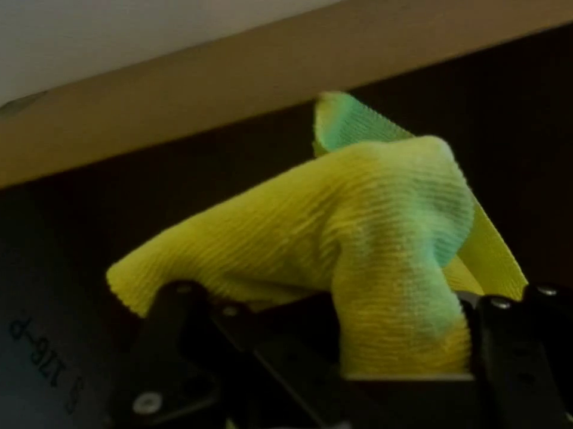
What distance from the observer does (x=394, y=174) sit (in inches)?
4.45

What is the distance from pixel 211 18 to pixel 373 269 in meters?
0.369

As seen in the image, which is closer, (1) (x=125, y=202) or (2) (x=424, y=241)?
(2) (x=424, y=241)

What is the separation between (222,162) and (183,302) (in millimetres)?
374

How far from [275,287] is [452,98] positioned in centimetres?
40.7

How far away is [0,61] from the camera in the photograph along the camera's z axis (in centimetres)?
41.1

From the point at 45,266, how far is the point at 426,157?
378mm

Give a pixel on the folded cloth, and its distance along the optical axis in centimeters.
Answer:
[392, 238], 11.2 centimeters

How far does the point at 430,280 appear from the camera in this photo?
11.2cm

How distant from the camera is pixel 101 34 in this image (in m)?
0.407

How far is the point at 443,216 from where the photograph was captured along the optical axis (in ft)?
0.394

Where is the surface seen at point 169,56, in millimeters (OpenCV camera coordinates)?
(-106, -144, 398)

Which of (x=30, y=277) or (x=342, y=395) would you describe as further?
(x=30, y=277)

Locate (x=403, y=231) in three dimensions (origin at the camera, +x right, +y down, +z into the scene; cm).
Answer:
(3.0, 0.4, 11.2)

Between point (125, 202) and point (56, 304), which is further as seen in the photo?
point (125, 202)

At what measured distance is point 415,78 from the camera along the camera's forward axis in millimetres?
451

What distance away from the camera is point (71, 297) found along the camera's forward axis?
0.418m

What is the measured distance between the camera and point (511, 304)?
0.124m
